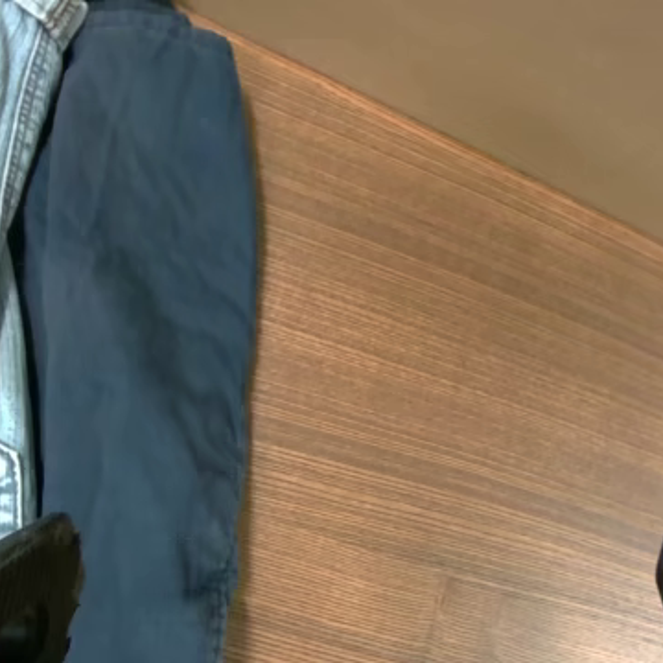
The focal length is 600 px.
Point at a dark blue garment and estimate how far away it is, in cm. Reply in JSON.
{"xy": [139, 210], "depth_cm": 30.2}
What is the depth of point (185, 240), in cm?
31.4
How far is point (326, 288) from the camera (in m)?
0.37
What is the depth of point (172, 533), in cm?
25.1
